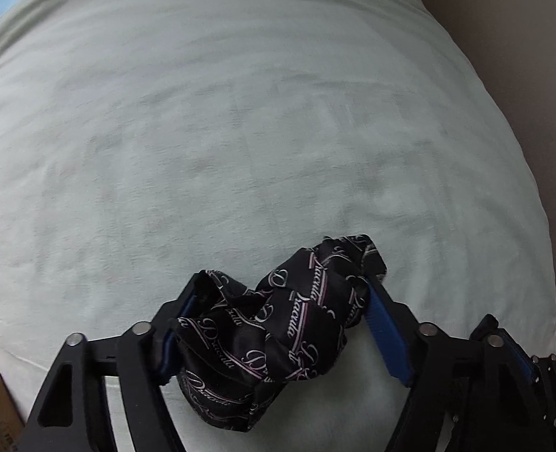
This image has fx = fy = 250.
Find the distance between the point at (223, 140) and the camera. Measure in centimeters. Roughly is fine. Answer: 12 cm
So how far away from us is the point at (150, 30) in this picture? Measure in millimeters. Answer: 130 mm
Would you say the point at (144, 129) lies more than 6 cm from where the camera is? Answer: yes
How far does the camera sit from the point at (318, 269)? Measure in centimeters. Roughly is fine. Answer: 9 cm
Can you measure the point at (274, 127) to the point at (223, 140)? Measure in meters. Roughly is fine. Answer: 0.03 m
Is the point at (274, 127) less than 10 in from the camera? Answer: yes
